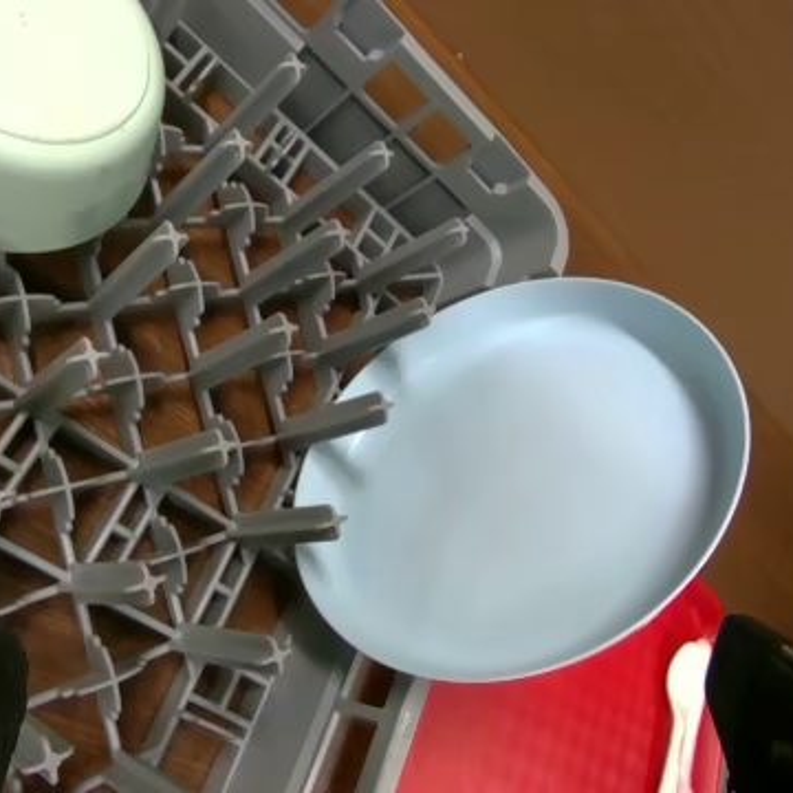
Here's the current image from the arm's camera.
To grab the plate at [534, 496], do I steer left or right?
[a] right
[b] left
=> a
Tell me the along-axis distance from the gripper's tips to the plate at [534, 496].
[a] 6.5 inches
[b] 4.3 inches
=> a
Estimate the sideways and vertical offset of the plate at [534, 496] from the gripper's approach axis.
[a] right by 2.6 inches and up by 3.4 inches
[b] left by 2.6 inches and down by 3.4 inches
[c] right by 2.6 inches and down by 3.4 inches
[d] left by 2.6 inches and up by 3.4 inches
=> c
